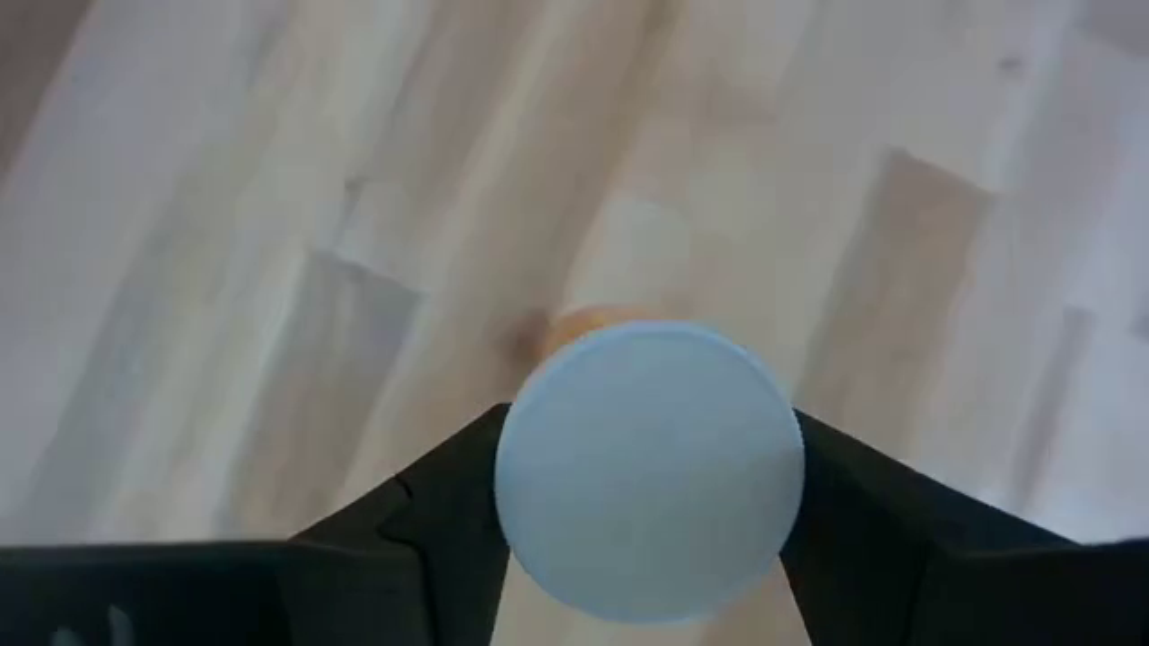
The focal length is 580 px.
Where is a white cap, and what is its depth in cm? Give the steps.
Location: (652, 460)
Opposite edges: (496, 471), (803, 471)
Apparent size = 803 − 496 = 307 px
True size ≈ 4.4 cm
Depth = focal length × true size ÷ apparent size = 580 × 4.4 ÷ 307 = 8.3 cm
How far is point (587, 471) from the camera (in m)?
0.08
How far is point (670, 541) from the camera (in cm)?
8.3
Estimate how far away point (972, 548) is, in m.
0.06
